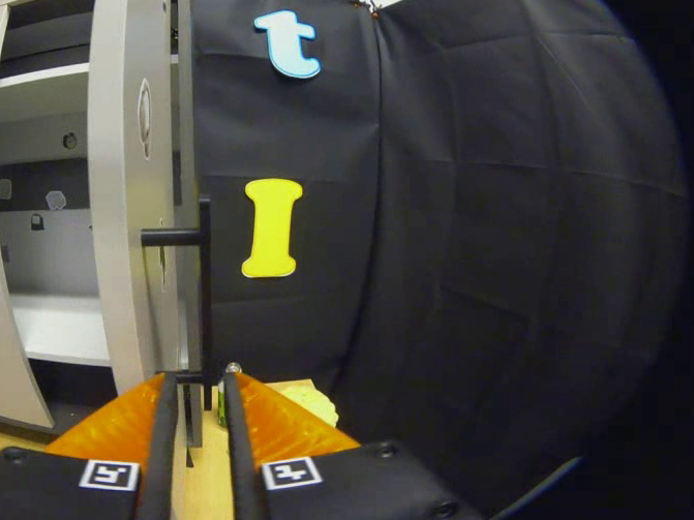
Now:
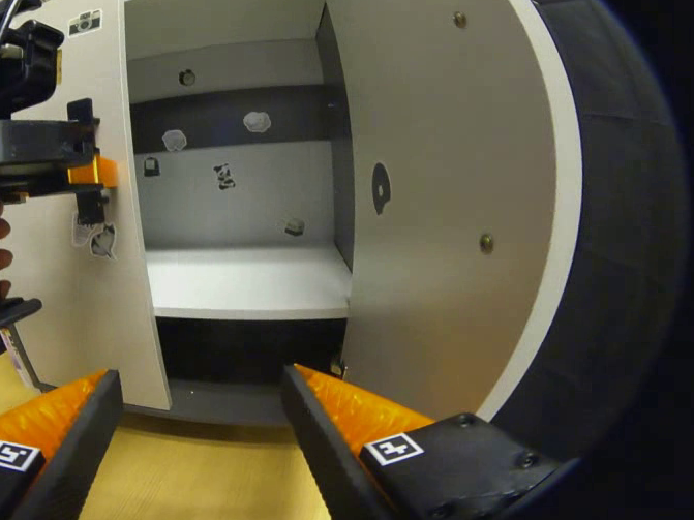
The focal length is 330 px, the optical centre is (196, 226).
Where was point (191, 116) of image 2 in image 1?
[72, 177]
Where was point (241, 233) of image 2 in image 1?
hidden
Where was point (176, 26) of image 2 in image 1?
[54, 100]
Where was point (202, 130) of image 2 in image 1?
[78, 192]
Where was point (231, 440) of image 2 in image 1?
hidden
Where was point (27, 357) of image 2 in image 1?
out of view
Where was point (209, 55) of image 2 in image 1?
hidden
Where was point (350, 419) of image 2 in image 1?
on the gripper
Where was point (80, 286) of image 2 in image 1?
out of view
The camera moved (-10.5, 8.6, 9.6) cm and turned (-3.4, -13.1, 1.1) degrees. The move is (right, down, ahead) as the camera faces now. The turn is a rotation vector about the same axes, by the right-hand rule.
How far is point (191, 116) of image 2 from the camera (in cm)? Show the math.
In image 1: (72, 177)
Lens distortion: too large to triangulate
Depth by eye ≈ 59.5 cm
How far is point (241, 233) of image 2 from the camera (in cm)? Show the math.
In image 1: hidden, so can't triangulate
Depth by eye ≈ 62.6 cm
